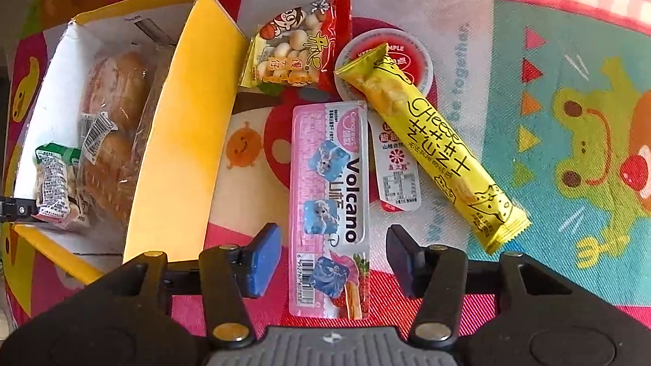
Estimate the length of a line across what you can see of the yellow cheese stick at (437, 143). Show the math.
True span ~ 2.7 cm
Opposite edges: (417, 161), (454, 129)
Span in pixels = sqrt((454 - 417)**2 + (161 - 129)**2) = 49 px
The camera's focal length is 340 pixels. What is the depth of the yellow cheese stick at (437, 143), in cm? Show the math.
Distance from the camera = focal length * true span / span in pixels = 340 * 2.7 / 49 = 18.7 cm
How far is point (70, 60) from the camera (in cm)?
22.8
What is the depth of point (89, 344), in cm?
4.4
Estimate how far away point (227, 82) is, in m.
0.228
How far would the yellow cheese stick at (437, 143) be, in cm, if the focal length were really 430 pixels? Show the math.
Distance from the camera = focal length * true span / span in pixels = 430 * 2.7 / 49 = 23.7 cm
